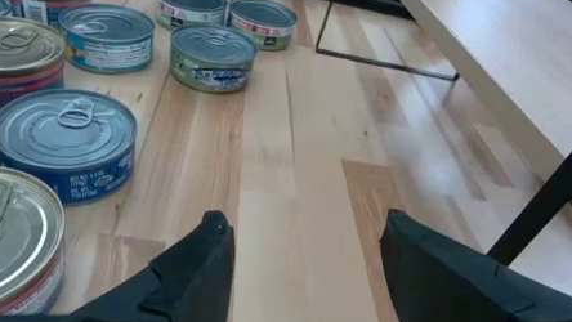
closest to lens, point [432, 139] or point [190, 170] = Point [190, 170].
closer: point [305, 103] or point [407, 89] = Point [305, 103].
point [562, 98] depth estimate = 19.8 cm.
